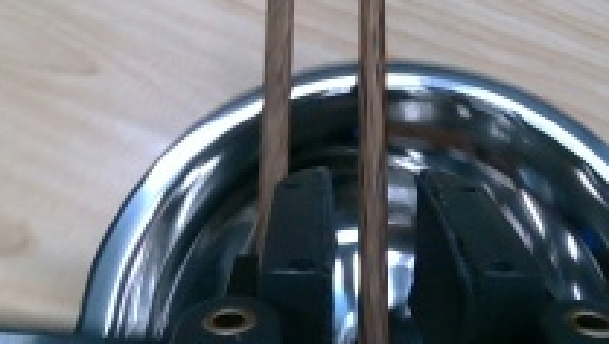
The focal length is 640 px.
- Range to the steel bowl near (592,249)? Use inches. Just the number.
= 6
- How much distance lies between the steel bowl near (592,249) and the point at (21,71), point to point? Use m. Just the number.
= 0.19
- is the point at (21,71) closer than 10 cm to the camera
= no
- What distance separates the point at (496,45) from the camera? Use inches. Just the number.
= 9
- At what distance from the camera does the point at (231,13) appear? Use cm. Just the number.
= 24
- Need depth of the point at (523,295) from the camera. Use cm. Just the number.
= 7
